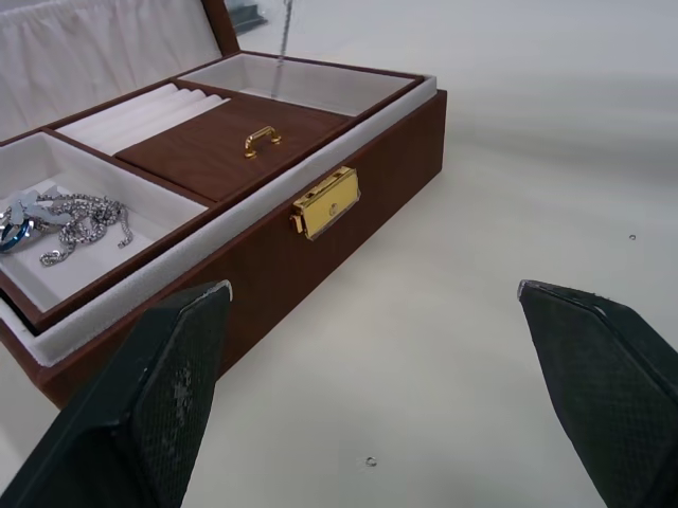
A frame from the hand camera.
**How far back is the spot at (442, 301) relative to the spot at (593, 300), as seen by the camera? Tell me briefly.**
About 10.5 cm further away.

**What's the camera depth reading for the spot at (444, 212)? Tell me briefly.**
It's roughly 23.0 cm from the lens.

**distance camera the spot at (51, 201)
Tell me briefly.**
The spot at (51, 201) sits about 19.4 cm away.

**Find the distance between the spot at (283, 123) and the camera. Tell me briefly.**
Estimated at 19.6 cm.

